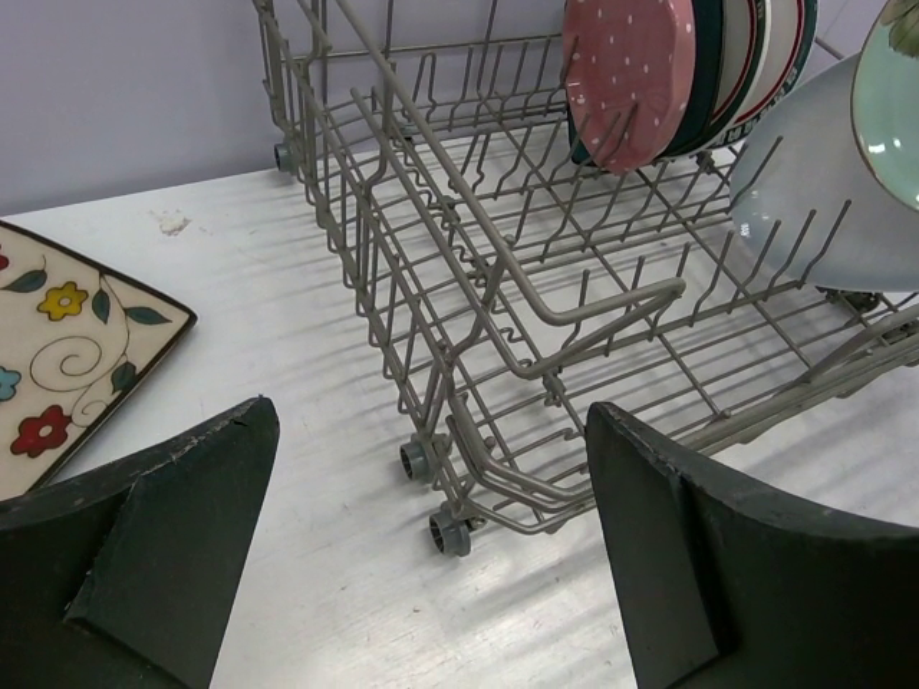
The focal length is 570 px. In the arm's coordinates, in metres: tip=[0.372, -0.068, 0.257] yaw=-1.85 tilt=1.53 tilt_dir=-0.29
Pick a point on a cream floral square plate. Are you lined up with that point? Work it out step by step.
Cream floral square plate: pixel (84, 333)
Spot straight below the gripper: (388, 617)
Offset right in the picture ≈ -0.241 m
Offset up in the picture ≈ 0.184 m
Picture right, in the arm's axes = (cos(yaw), sin(yaw)) = (cos(-1.85), sin(-1.85)) = (-0.276, -0.961)
Picture up, in the arm's axes = (-sin(yaw), cos(yaw)) = (0.961, -0.276)
Move = offset right × picture right + offset up × picture up = -0.241 × (-0.276, -0.961) + 0.184 × (0.961, -0.276) = (0.243, 0.181) m
Target = tip + move = (0.372, -0.068) + (0.243, 0.181) = (0.615, 0.113) m
Length of the move = √(0.243² + 0.181²) = 0.303 m
Lined up (within 0.02 m)? 0.303 ≥ 0.02, so no
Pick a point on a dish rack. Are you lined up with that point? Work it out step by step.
Dish rack: pixel (454, 261)
Spot straight below the gripper: (388, 617)
Offset right in the picture ≈ 0.013 m
Offset up in the picture ≈ 0.106 m
Picture right, in the arm's axes = (cos(yaw), sin(yaw)) = (cos(-1.85), sin(-1.85)) = (-0.276, -0.961)
Picture up, in the arm's axes = (-sin(yaw), cos(yaw)) = (0.961, -0.276)
Move = offset right × picture right + offset up × picture up = 0.013 × (-0.276, -0.961) + 0.106 × (0.961, -0.276) = (0.098, -0.042) m
Target = tip + move = (0.372, -0.068) + (0.098, -0.042) = (0.470, -0.110) m
Length of the move = √(0.098² + (-0.042)²) = 0.107 m
Lined up (within 0.02 m)? 0.107 ≥ 0.02, so no
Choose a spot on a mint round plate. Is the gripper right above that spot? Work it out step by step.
Mint round plate: pixel (885, 89)
Spot straight below the gripper: (388, 617)
Offset right in the picture ≈ 0.312 m
Offset up in the picture ≈ 0.301 m
Picture right, in the arm's axes = (cos(yaw), sin(yaw)) = (cos(-1.85), sin(-1.85)) = (-0.276, -0.961)
Picture up, in the arm's axes = (-sin(yaw), cos(yaw)) = (0.961, -0.276)
Move = offset right × picture right + offset up × picture up = 0.312 × (-0.276, -0.961) + 0.301 × (0.961, -0.276) = (0.203, -0.383) m
Target = tip + move = (0.372, -0.068) + (0.203, -0.383) = (0.575, -0.451) m
Length of the move = √(0.203² + (-0.383)²) = 0.433 m
Lined up (within 0.02 m)? 0.433 ≥ 0.02, so no
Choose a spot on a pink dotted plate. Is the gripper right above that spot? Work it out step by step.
Pink dotted plate: pixel (629, 49)
Spot straight below the gripper: (388, 617)
Offset right in the picture ≈ 0.167 m
Offset up in the picture ≈ 0.409 m
Picture right, in the arm's axes = (cos(yaw), sin(yaw)) = (cos(-1.85), sin(-1.85)) = (-0.276, -0.961)
Picture up, in the arm's axes = (-sin(yaw), cos(yaw)) = (0.961, -0.276)
Move = offset right × picture right + offset up × picture up = 0.167 × (-0.276, -0.961) + 0.409 × (0.961, -0.276) = (0.347, -0.273) m
Target = tip + move = (0.372, -0.068) + (0.347, -0.273) = (0.719, -0.341) m
Length of the move = √(0.347² + (-0.273)²) = 0.442 m
Lined up (within 0.02 m)? 0.442 ≥ 0.02, so no
